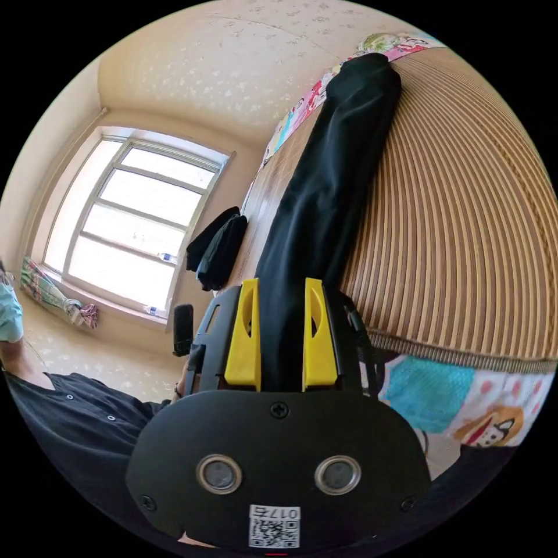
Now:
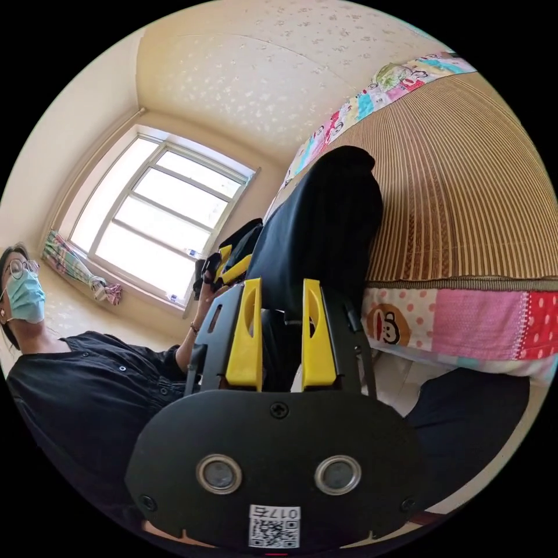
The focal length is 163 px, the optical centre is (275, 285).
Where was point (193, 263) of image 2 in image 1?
[170, 268]
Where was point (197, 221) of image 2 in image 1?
[170, 221]
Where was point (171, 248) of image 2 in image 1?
[144, 254]
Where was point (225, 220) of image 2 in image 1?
[199, 214]
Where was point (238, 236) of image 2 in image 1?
[212, 229]
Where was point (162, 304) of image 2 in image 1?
[141, 320]
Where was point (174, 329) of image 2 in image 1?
[157, 346]
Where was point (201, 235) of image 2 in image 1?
[175, 235]
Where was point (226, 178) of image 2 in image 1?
[198, 168]
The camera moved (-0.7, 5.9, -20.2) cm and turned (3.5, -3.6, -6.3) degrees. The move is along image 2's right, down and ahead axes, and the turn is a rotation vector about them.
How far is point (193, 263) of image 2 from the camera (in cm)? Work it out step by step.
In image 1: (170, 268)
Lens distortion: too large to triangulate
Depth ≈ 167.7 cm
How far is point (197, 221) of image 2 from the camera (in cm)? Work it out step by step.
In image 1: (170, 221)
Lens distortion: too large to triangulate
Depth ≈ 167.6 cm
